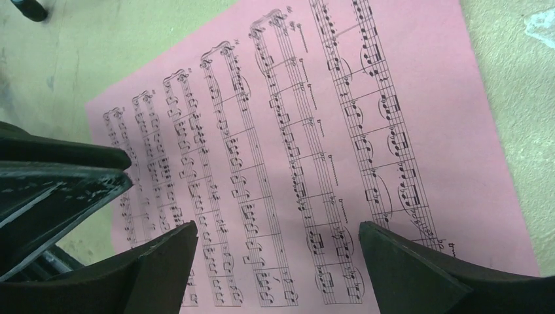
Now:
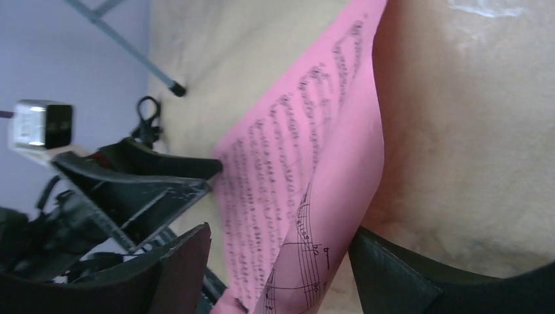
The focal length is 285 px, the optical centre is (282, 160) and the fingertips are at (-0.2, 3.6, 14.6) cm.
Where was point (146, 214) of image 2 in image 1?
[11, 226]
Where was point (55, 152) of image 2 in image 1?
out of view
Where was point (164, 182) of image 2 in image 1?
[51, 176]
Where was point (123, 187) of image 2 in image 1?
out of view
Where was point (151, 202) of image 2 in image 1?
[25, 206]
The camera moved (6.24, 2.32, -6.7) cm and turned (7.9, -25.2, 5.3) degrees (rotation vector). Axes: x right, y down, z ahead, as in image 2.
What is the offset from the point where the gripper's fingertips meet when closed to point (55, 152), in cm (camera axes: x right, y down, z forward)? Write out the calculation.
In image 1: out of view, so can't triangulate
Depth by eye: about 25.9 cm
Right of the camera: about -21.0 cm
Down from the camera: about -0.7 cm
From the fingertips = (right, down, depth) - fingertips = (-21.0, -0.7, 25.9) - (-0.2, 3.6, 14.6) = (-20.8, -4.3, 11.3) cm
Would closing now pinch that exact spot? no
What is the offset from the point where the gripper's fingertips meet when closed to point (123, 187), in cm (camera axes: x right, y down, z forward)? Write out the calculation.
In image 1: out of view, so can't triangulate
Depth by eye: about 24.1 cm
Right of the camera: about -13.6 cm
Down from the camera: about 2.3 cm
From the fingertips = (right, down, depth) - fingertips = (-13.6, 2.3, 24.1) - (-0.2, 3.6, 14.6) = (-13.4, -1.3, 9.5) cm
Would closing now pinch that exact spot? no
